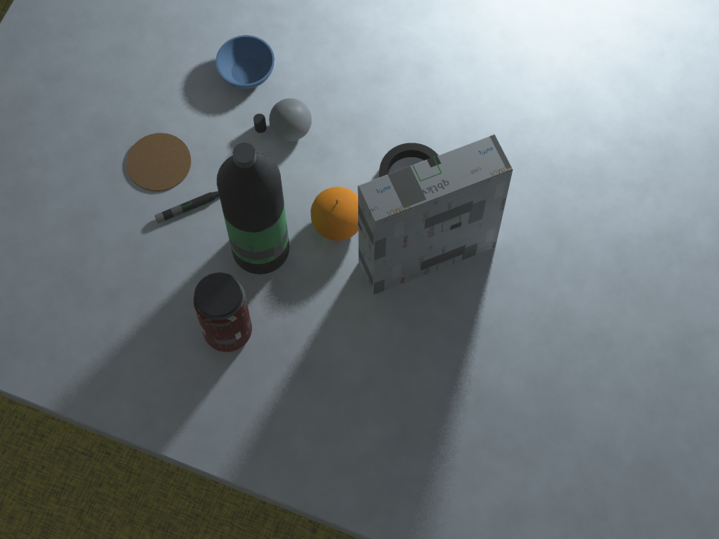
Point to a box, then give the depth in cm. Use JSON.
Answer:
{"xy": [432, 213], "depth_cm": 184.0}

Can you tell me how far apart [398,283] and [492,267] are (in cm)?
14.6

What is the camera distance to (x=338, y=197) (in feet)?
6.589

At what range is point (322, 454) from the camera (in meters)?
1.934

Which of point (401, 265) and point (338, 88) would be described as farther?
point (338, 88)

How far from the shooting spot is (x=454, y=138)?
6.988ft

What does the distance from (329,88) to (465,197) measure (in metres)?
0.428

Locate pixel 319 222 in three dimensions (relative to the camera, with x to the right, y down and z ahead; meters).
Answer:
(-0.060, -0.069, 2.012)

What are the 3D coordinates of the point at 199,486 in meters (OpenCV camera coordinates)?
(-0.320, 0.433, 2.696)

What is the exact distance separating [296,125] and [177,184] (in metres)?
0.207

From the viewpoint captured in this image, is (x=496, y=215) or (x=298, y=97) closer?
(x=496, y=215)

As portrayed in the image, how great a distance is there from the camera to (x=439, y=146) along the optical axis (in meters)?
2.125

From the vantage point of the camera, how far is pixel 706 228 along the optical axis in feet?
6.787

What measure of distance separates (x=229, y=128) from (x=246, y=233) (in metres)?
0.294

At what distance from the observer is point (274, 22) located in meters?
2.214

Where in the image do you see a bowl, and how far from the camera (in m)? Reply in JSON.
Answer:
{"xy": [245, 62], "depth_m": 2.181}

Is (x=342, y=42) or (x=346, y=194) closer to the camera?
(x=346, y=194)

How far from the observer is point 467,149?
1.828 m

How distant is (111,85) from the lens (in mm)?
2169
